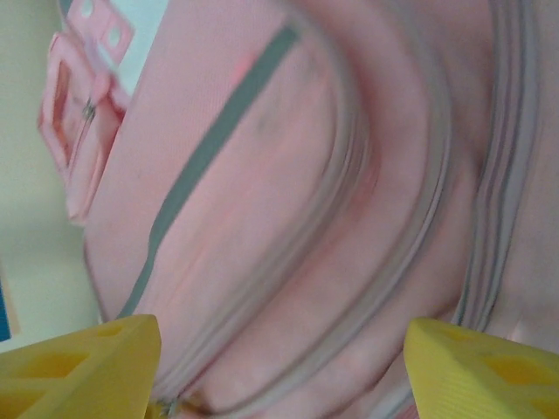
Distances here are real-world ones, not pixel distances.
dist pixel [436, 396] to pixel [458, 404]:
0.9 centimetres
pixel [21, 74] range from camera:
58.8 centimetres
pixel [458, 404]-to-pixel [44, 160] depth gap:
55.8 centimetres
pixel [500, 355] z distance from camera:
7.0 centimetres
pixel [436, 396] depth (from camera):
7.7 centimetres
est. distance pixel [114, 359] to pixel [21, 74]:
71.1 centimetres
